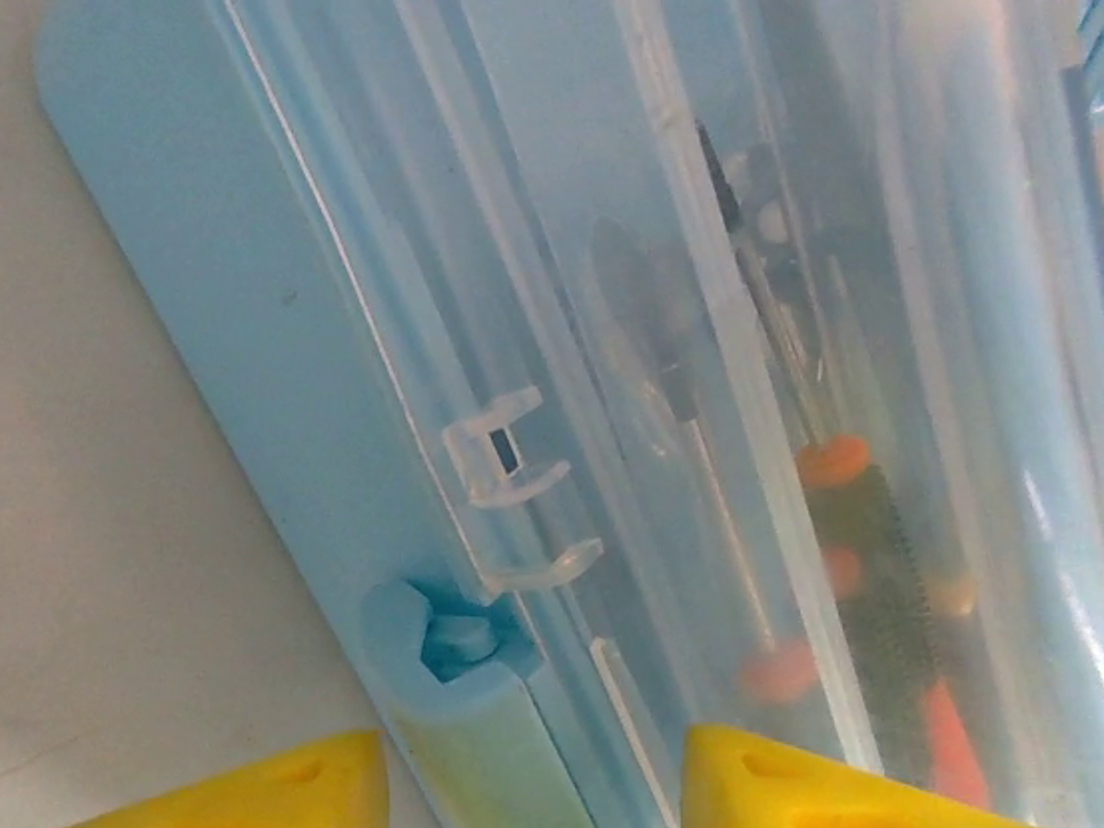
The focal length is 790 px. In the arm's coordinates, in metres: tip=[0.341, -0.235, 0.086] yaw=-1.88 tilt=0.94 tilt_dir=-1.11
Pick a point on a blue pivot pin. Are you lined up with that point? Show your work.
Blue pivot pin: pixel (452, 637)
Going straight down, the gripper lands at: (531, 769)
Error right in the picture ~ -0.009 m
Error up in the picture ~ 0.016 m
Picture right, in the arm's axes = (cos(yaw), sin(yaw)) = (cos(-1.88), sin(-1.88)) = (-0.304, -0.953)
Picture up, in the arm's axes = (-sin(yaw), cos(yaw)) = (0.953, -0.304)
Move = error right * picture right + error up * picture up = -0.009 * (-0.304, -0.953) + 0.016 * (0.953, -0.304) = (0.018, 0.004) m
New position = tip + move = (0.341, -0.235) + (0.018, 0.004) = (0.359, -0.231) m
Length of the move = sqrt(0.018**2 + 0.004**2) = 0.018 m
Lined up (within 0.02 m)? 0.018 < 0.02, so yes
